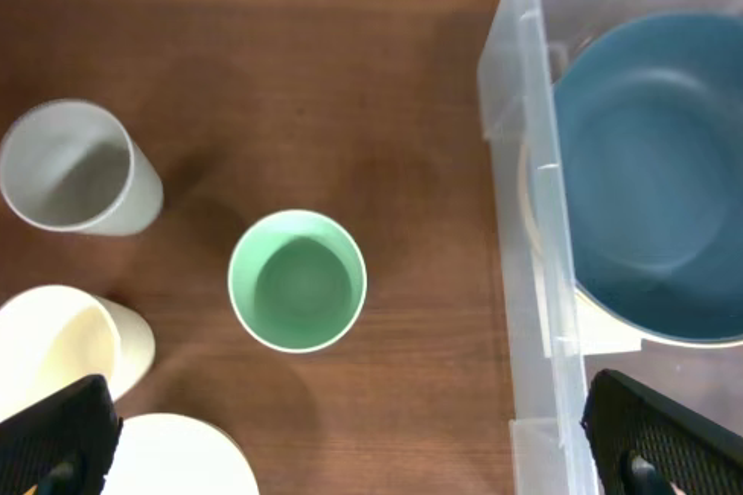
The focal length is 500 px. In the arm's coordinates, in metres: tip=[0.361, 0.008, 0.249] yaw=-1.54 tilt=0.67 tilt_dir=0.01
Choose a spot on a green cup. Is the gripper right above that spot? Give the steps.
Green cup: at (299, 282)
Where the gripper would land: (345, 351)
Gap right in the image ~ -0.035 m
Gap up in the image ~ 0.047 m
Image right, in the arm's axes = (cos(yaw), sin(yaw)) = (cos(-1.54), sin(-1.54)) = (0.031, -1.000)
Image up, in the arm's axes = (-sin(yaw), cos(yaw)) = (1.000, 0.031)
Move = gap right * image right + gap up * image up = -0.035 * (0.031, -1.000) + 0.047 * (1.000, 0.031) = (0.046, 0.036) m
Target = tip + move = (0.361, 0.008) + (0.046, 0.036) = (0.407, 0.044) m
Distance to move = sqrt(0.046**2 + 0.036**2) = 0.058 m
Lined up (within 0.02 m)? 0.058 >= 0.02, so no
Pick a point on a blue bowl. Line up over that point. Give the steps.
Blue bowl: at (698, 108)
Where the gripper would land: (345, 351)
Gap right in the image ~ 0.251 m
Gap up in the image ~ 0.173 m
Image right, in the arm's axes = (cos(yaw), sin(yaw)) = (cos(-1.54), sin(-1.54)) = (0.031, -1.000)
Image up, in the arm's axes = (-sin(yaw), cos(yaw)) = (1.000, 0.031)
Move = gap right * image right + gap up * image up = 0.251 * (0.031, -1.000) + 0.173 * (1.000, 0.031) = (0.181, -0.246) m
Target = tip + move = (0.361, 0.008) + (0.181, -0.246) = (0.542, -0.238) m
Distance to move = sqrt(0.181**2 + (-0.246)**2) = 0.305 m
Lined up before moving (within 0.02 m)? 0.305 >= 0.02, so no
